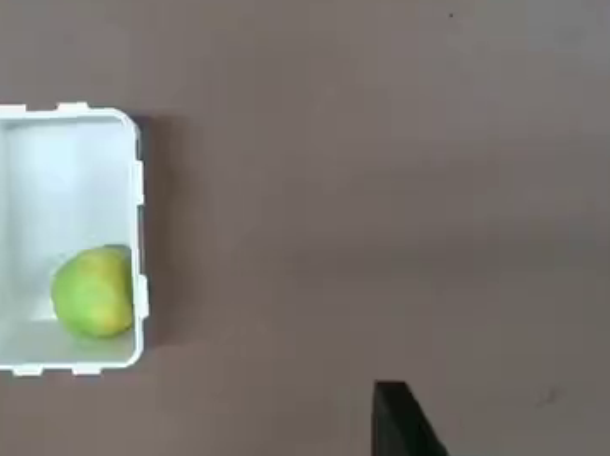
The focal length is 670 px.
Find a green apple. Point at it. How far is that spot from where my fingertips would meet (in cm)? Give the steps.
Where the fingertips would meet: at (181, 391), depth ≈ 15.6 cm
Green apple: at (89, 287), depth ≈ 59.0 cm
Ahead = object depth - fingertip depth = 59.0 - 15.6 = 43.4 cm
Right of the fingertips ≈ -10.5 cm
Down from the fingertips ≈ 4.8 cm
Distance = √(ahead² + right² + down²) = √(43.4² + (-10.5)² + 4.8²) = 44.9 cm
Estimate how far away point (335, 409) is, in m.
0.669
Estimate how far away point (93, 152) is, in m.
0.642
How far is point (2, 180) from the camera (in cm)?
62.6
